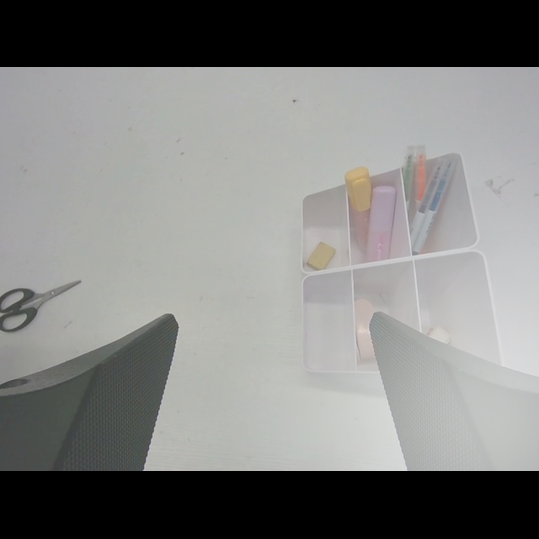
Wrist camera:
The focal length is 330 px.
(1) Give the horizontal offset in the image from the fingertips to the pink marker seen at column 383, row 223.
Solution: right 11.2 centimetres
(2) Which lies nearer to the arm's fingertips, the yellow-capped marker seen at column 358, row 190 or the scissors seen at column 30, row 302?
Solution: the yellow-capped marker
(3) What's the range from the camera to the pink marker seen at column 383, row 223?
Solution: 34.2 centimetres
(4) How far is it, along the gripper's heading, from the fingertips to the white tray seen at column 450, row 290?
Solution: 10.6 centimetres
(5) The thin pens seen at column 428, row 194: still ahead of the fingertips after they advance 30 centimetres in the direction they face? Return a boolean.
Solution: false
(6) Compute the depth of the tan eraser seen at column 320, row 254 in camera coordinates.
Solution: 40.0 centimetres
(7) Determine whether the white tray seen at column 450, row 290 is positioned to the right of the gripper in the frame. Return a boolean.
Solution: true
